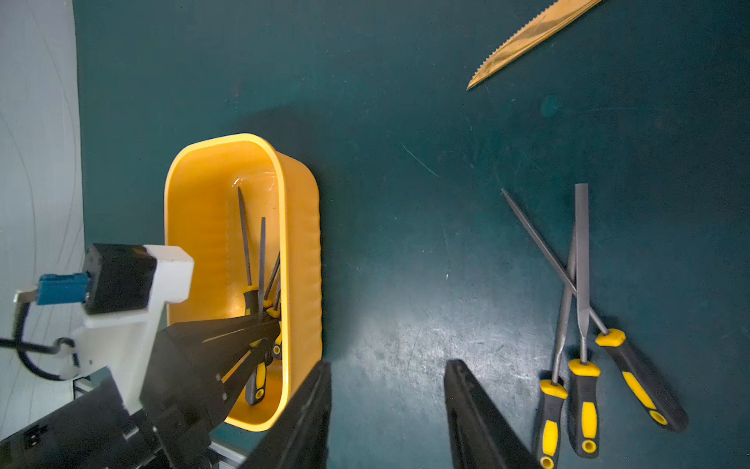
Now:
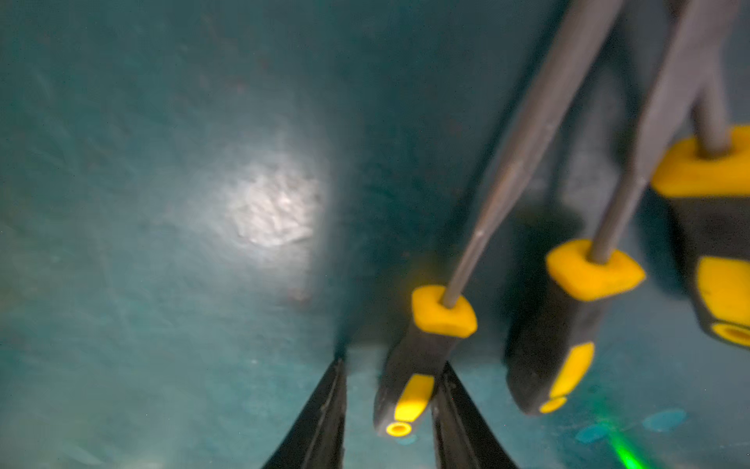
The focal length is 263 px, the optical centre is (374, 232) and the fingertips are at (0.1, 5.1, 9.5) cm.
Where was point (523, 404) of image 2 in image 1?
[573, 444]
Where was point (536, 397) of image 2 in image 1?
[578, 437]
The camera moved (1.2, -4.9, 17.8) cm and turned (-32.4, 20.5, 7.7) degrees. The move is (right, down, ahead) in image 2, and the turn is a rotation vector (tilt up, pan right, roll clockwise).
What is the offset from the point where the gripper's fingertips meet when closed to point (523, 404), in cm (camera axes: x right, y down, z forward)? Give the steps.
Same point in image 1: (573, 444)
Lens distortion: small, but non-square pixels can throw off triangulation
Depth by eye ≈ 8.4 cm
Right of the camera ≈ 4.7 cm
Down from the camera ≈ 5.1 cm
From the fingertips = (right, down, depth) - fingertips = (4.7, 5.1, 8.4) - (0.1, 5.1, 9.5) = (4.6, 0.0, -1.1) cm
Between the fingers? maybe
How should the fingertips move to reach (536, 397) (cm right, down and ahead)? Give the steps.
Same point in image 1: (578, 437)
Lens distortion: small, but non-square pixels can throw off triangulation
Depth by eye ≈ 7.8 cm
Right of the camera ≈ 4.8 cm
Down from the camera ≈ 4.6 cm
From the fingertips = (right, down, depth) - fingertips = (4.8, 4.6, 7.8) - (0.1, 5.1, 9.5) = (4.7, -0.5, -1.7) cm
Between the fingers? maybe
